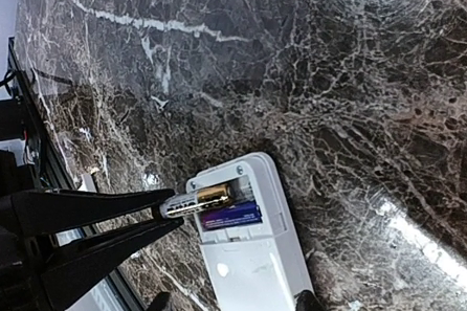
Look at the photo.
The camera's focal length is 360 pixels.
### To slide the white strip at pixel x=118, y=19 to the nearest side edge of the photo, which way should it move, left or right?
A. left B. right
A. left

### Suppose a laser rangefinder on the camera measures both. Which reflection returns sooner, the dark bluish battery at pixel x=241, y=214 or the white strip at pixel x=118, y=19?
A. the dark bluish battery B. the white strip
A. the dark bluish battery

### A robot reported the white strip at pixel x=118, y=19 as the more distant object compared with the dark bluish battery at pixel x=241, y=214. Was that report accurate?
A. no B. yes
B. yes

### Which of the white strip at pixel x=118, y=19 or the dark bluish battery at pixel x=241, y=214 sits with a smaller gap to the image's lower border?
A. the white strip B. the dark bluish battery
B. the dark bluish battery

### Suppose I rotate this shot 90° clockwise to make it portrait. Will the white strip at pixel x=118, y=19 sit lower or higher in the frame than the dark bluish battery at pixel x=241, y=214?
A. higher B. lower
A. higher

